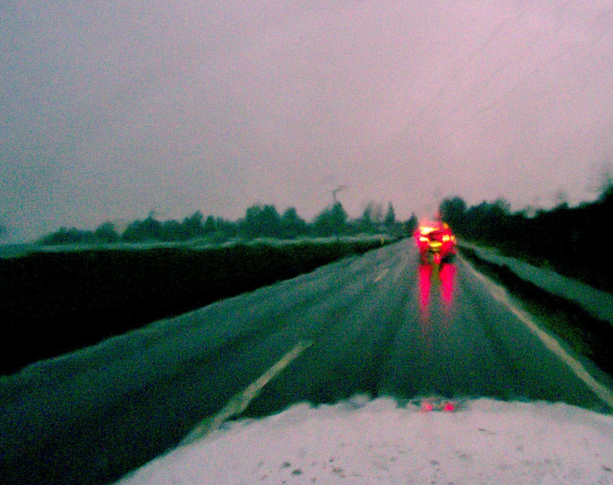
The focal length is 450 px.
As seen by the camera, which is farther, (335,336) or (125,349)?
(125,349)

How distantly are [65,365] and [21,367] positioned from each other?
0.97 metres

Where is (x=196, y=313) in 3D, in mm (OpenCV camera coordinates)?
(-2205, 1507, 10769)

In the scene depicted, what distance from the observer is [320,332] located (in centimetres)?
711

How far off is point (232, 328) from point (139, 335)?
5.80 feet

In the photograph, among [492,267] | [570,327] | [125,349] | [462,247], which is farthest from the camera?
[462,247]

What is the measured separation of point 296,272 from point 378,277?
6.77 metres

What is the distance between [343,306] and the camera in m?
9.51

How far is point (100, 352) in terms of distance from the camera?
7900mm

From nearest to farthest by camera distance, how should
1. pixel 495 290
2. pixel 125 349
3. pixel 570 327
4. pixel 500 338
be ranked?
1. pixel 500 338
2. pixel 570 327
3. pixel 125 349
4. pixel 495 290

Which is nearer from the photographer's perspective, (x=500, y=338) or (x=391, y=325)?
(x=500, y=338)

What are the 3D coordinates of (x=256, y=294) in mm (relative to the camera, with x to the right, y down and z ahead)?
(-1270, 1476, 13924)

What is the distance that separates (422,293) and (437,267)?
4.81 ft

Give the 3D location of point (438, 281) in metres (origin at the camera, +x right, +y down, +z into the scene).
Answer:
(6.53, 1.91, 21.36)

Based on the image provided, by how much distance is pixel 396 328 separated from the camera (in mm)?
7027

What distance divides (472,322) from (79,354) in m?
5.94

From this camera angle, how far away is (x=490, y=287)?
11.4 meters

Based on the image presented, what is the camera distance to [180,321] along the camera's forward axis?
10.2 metres

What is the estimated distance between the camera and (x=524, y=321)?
6.91 m

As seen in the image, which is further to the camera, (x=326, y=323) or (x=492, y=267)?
(x=492, y=267)

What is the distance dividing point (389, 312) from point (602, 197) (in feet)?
128

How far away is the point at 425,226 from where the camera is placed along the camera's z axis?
2156 centimetres

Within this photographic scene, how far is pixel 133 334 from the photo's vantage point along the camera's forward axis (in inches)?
351
